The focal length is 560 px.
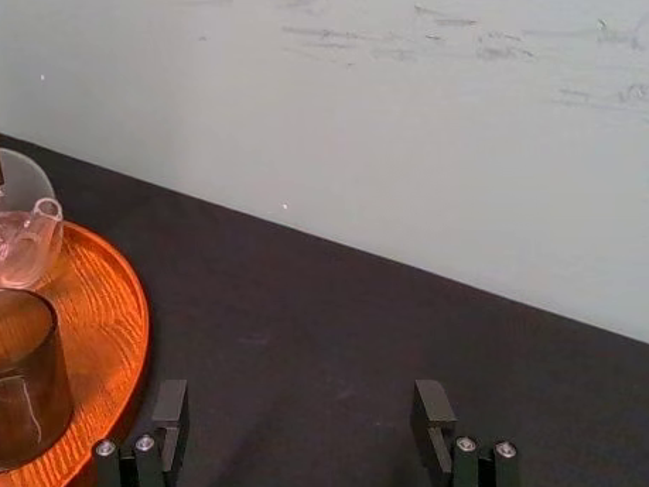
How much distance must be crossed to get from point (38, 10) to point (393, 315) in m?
0.435

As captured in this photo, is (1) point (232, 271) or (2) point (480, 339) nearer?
(2) point (480, 339)

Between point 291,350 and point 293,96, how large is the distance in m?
0.194

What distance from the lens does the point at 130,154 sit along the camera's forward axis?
528 millimetres

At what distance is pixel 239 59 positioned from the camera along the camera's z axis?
16.81 inches

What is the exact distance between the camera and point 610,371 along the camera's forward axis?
1.144ft

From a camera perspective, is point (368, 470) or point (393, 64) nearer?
point (368, 470)

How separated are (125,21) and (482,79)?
304 mm

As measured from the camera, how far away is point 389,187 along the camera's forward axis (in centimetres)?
41.6

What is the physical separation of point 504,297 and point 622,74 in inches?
6.56

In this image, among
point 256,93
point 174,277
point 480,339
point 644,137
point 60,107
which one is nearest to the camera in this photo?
point 644,137

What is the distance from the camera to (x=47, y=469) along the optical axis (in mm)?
251

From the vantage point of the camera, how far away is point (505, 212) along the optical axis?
385 mm

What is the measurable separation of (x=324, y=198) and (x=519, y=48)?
179 millimetres

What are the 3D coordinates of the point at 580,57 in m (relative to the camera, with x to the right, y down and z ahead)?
(0.145, -0.107, 0.324)

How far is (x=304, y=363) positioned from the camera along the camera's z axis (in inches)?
13.09

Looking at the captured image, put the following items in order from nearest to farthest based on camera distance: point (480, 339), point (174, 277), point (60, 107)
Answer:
point (480, 339) < point (174, 277) < point (60, 107)

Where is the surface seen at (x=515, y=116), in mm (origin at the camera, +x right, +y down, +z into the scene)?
(119, -80, 354)

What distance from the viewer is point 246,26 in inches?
16.21

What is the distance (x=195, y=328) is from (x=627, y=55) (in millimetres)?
296

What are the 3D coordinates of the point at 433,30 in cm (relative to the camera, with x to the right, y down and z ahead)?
(6.8, -13.5, 35.3)

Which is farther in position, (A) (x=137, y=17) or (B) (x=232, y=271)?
(A) (x=137, y=17)

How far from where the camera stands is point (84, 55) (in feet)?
1.642
